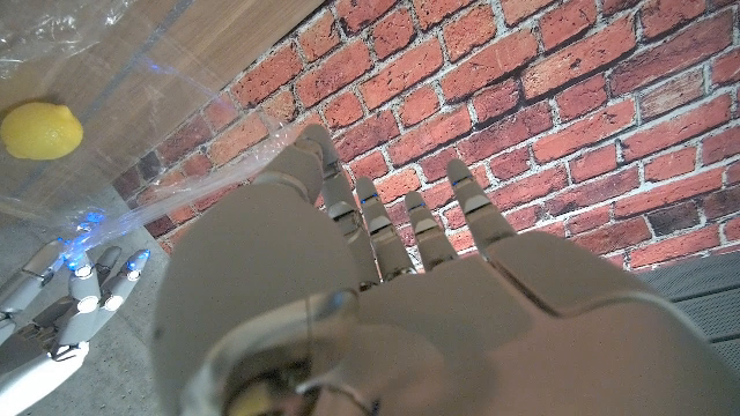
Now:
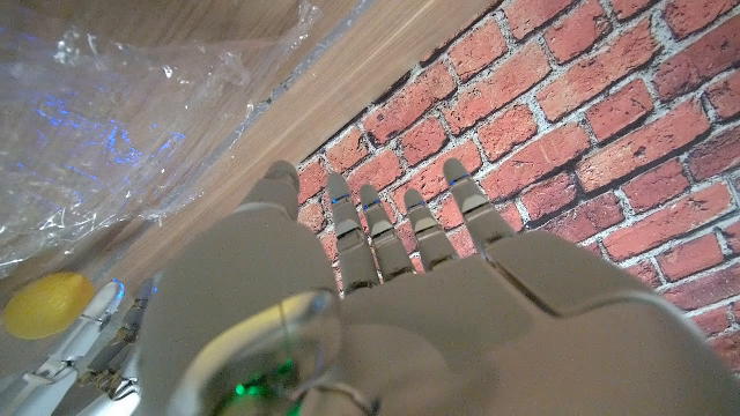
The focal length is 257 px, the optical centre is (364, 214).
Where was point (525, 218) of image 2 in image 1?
[473, 120]
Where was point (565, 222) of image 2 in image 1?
[506, 126]
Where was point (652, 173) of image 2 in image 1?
[581, 86]
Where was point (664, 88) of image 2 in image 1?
[608, 1]
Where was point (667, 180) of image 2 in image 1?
[591, 94]
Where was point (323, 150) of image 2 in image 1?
[295, 34]
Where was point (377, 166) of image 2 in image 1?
[348, 57]
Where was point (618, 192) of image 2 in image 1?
[551, 101]
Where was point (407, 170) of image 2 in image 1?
[376, 63]
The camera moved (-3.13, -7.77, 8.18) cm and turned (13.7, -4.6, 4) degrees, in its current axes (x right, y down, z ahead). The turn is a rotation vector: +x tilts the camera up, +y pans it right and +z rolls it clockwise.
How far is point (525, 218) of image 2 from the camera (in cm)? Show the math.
Same point in image 1: (473, 120)
Lens distortion: small, but non-square pixels can throw off triangulation
Depth ~ 48.8 cm
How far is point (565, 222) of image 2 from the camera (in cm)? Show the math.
Same point in image 1: (506, 126)
Lens distortion: small
Without the rotation = (506, 126) rotated by (-13.7, 4.6, -4) degrees = (521, 178)
Shift in x = 521 - 565 = -44 px
Pixels from centre = 521 - 364 = 157 px
Depth = (focal length * move right - pixels from centre * move ahead) / shift = (257 * (-3.13) - 157 * 8.18) / (-44) = (-804.41 - 1284.26) / (-44) = -2088.67 / (-44) = 47.5 cm
